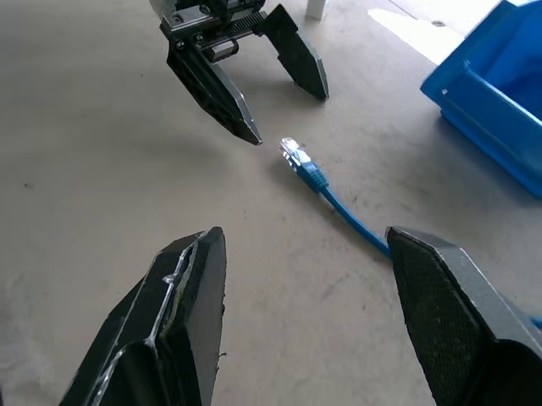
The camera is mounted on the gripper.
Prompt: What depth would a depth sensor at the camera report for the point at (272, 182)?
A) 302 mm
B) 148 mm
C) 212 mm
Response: C

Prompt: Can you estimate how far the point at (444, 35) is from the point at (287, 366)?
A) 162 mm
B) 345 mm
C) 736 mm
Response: B

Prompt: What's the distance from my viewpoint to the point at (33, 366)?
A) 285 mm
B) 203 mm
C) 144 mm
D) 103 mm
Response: C

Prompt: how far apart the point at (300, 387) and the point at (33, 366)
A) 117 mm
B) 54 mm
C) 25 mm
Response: A

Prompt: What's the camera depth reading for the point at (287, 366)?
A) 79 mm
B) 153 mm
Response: B

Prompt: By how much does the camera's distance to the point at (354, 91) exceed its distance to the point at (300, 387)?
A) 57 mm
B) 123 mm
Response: B

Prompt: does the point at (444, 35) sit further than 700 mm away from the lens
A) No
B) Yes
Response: A

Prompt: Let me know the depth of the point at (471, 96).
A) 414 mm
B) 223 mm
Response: B

